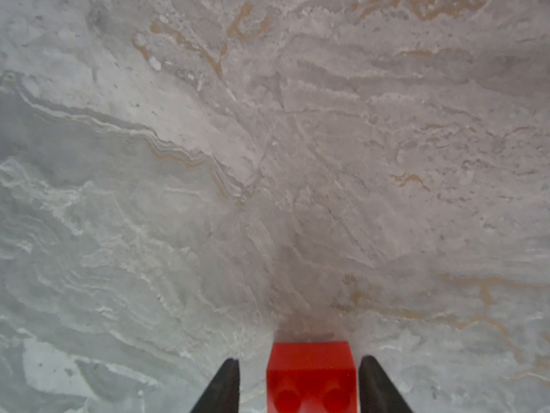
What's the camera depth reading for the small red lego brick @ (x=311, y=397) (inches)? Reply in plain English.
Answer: Close to 3.8 inches.
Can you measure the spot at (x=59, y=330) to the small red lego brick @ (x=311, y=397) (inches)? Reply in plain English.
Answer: It's about 4.4 inches.
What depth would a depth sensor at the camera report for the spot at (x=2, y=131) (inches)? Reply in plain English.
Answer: 5.3 inches.
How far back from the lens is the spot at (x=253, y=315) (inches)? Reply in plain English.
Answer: About 4.7 inches.
